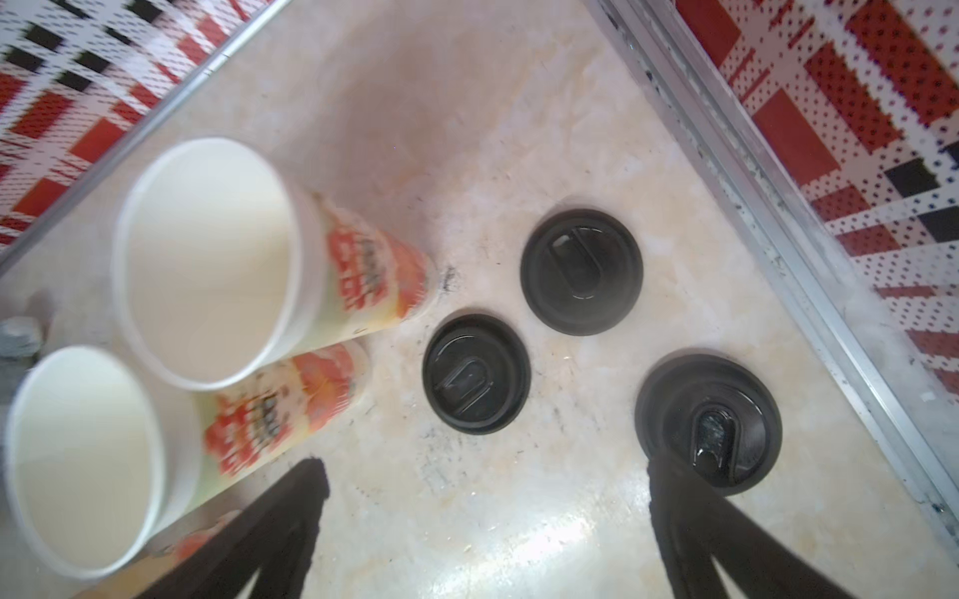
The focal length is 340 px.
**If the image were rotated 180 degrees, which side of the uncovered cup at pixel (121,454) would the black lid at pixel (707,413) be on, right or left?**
left

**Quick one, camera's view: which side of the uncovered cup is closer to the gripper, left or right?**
right

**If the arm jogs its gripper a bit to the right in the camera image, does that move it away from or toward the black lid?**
toward

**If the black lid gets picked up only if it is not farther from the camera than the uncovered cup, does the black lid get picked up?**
no

